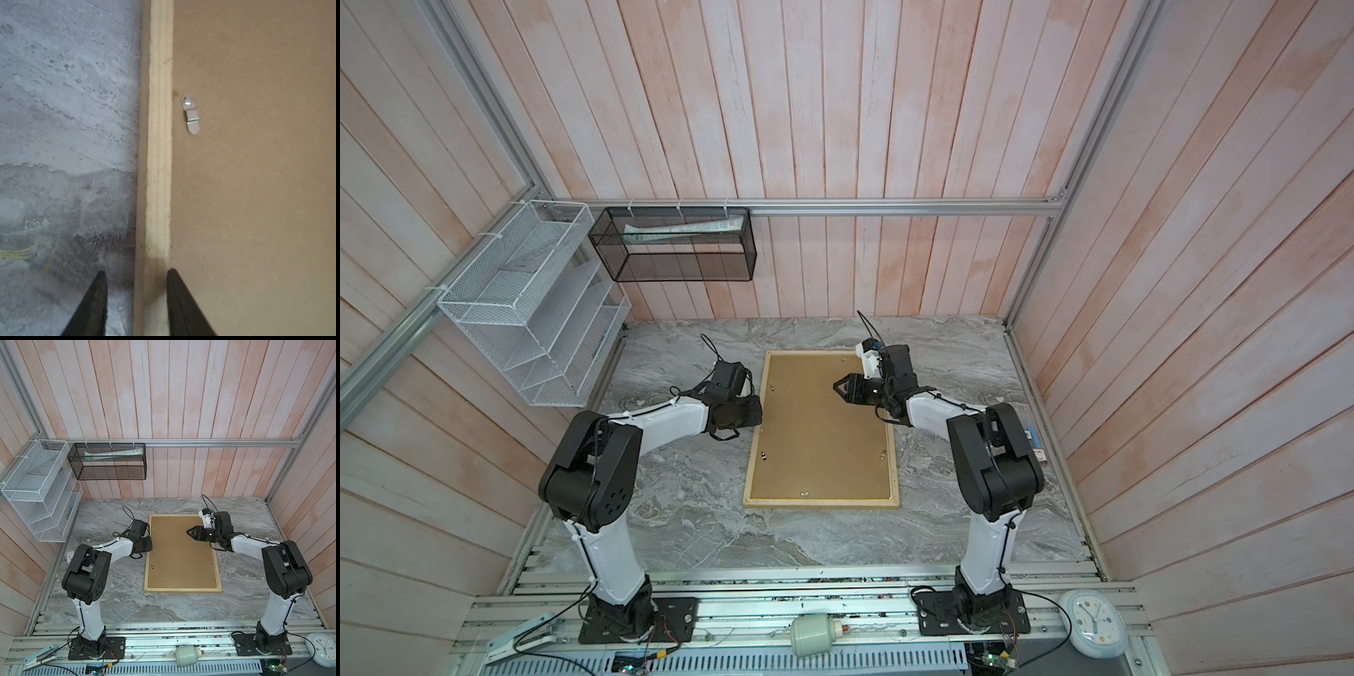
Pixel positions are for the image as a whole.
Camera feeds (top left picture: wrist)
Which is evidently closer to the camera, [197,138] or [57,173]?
[57,173]

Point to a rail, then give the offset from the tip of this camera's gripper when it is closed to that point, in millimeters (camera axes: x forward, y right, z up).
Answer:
[159,145], offset (11, 12, 64)

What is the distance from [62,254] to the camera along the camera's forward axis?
3.80 inches

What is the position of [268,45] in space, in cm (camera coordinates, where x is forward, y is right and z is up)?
(15.0, 6.9, 8.1)

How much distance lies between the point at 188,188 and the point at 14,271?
0.105 m

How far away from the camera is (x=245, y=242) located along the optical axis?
0.424 feet

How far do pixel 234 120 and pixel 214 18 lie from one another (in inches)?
2.54

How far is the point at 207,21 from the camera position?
13.2 cm

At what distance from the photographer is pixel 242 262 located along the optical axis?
0.127 m

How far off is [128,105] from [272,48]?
0.112 m

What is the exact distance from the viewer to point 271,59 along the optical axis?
0.492ft

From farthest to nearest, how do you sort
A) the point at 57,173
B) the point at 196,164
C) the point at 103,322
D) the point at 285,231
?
1. the point at 285,231
2. the point at 196,164
3. the point at 57,173
4. the point at 103,322

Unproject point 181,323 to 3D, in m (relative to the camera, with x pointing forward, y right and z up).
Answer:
(0.065, 0.004, -0.050)

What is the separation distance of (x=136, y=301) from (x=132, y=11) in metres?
0.166

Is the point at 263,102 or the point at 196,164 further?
the point at 263,102

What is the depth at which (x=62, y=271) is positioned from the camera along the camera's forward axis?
0.096m

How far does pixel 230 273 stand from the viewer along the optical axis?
0.404 ft

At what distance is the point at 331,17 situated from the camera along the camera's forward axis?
0.176 meters
